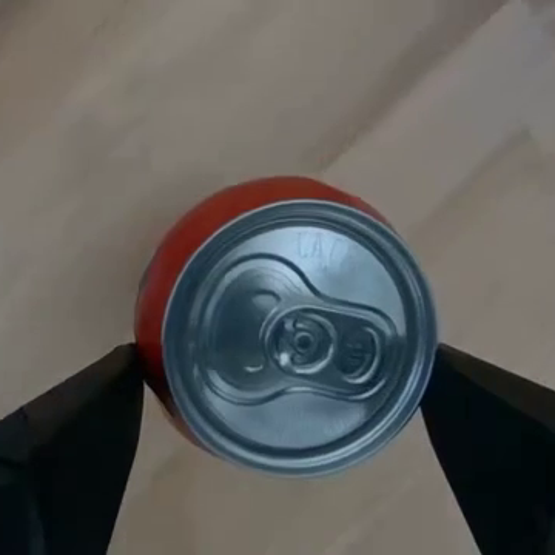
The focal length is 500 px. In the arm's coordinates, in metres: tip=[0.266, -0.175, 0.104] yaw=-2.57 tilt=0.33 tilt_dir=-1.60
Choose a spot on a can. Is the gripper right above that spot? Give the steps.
Can: pixel (289, 322)
Going straight down, the gripper lands at: (274, 370)
Gap right in the image: about 0.000 m
Gap up in the image: about 0.012 m
Image right, in the arm's axes = (cos(yaw), sin(yaw)) = (cos(-2.57), sin(-2.57)) = (-0.841, -0.541)
Image up, in the arm's axes = (-sin(yaw), cos(yaw)) = (0.541, -0.841)
Move = gap right * image right + gap up * image up = 0.000 * (-0.841, -0.541) + 0.012 * (0.541, -0.841) = (0.006, -0.010) m
New position = tip + move = (0.266, -0.175) + (0.006, -0.010) = (0.272, -0.185) m
Length of the move = sqrt(0.006^2 + (-0.010)^2) = 0.012 m
Lined up (within 0.02 m)? 0.012 < 0.02, so yes
